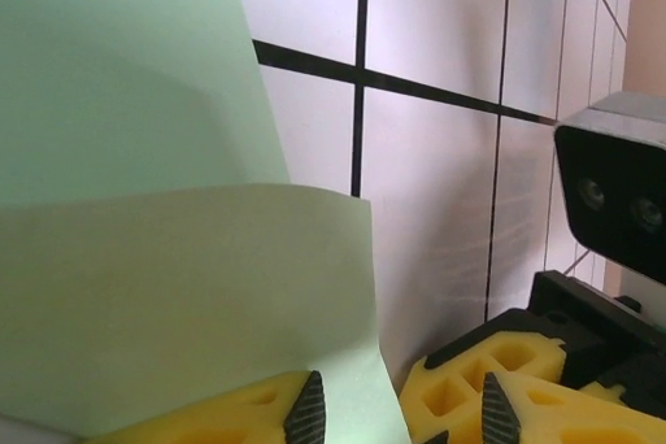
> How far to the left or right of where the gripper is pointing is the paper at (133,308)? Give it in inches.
Roughly 1.5 in to the left for the paper at (133,308).
